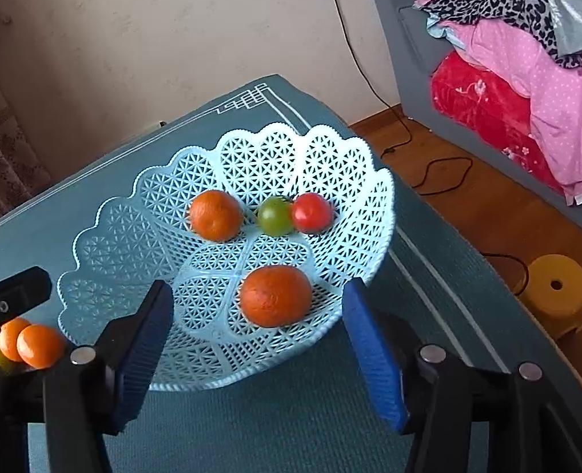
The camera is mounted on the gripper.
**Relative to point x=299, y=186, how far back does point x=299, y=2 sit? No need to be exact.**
About 101 centimetres

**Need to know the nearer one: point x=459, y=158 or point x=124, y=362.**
Point x=124, y=362

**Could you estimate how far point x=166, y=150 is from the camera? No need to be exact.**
About 45 centimetres

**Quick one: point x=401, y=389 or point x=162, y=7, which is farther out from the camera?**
Point x=162, y=7

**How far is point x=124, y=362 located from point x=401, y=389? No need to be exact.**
About 6 centimetres

